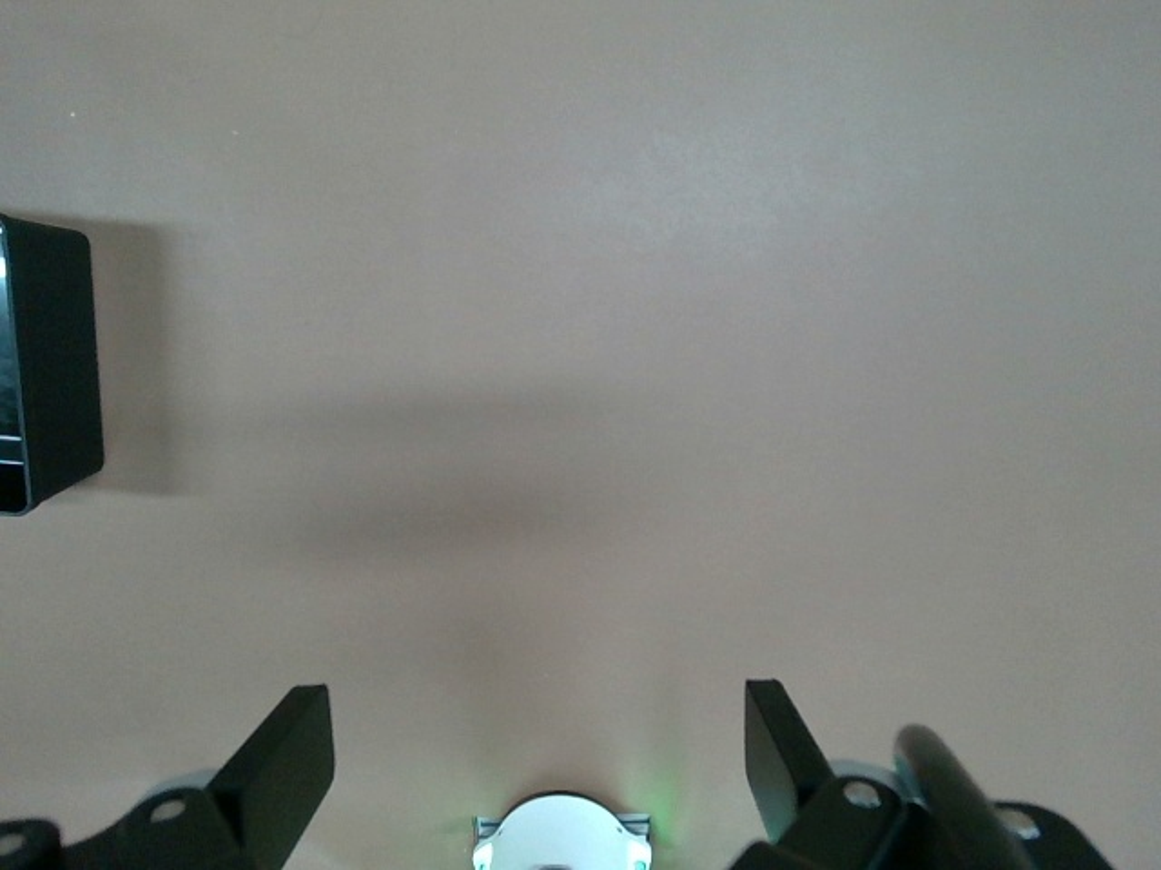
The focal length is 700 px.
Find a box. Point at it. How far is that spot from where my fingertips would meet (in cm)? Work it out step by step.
Where the fingertips would meet: pixel (538, 693), depth ~ 16.4 cm
Box: pixel (46, 363), depth ~ 55.9 cm
Ahead = object depth - fingertip depth = 55.9 - 16.4 = 39.5 cm
Right of the fingertips ~ -42.3 cm
Down from the fingertips ~ -12.0 cm
Straight-line distance = sqrt(ahead**2 + right**2 + down**2) = sqrt(39.5**2 + (-42.3)**2 + (-12.0)**2) = 59.1 cm
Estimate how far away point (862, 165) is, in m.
0.589
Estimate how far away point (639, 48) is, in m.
0.572
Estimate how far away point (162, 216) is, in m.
0.610
